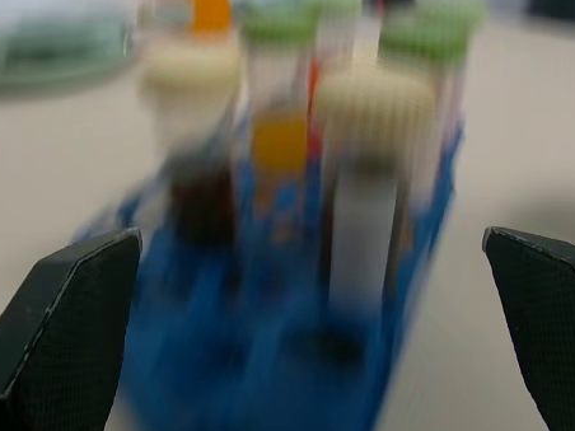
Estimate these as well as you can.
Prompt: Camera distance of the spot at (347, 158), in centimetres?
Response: approximately 15.7 cm

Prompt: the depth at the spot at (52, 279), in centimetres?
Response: approximately 7.1 cm

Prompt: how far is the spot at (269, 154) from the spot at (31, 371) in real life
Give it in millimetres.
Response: approximately 203 mm

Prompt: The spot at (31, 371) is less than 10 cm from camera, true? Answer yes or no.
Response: yes

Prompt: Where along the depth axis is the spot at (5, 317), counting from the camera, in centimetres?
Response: approximately 6.4 cm

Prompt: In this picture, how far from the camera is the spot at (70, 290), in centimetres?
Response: approximately 7.0 cm

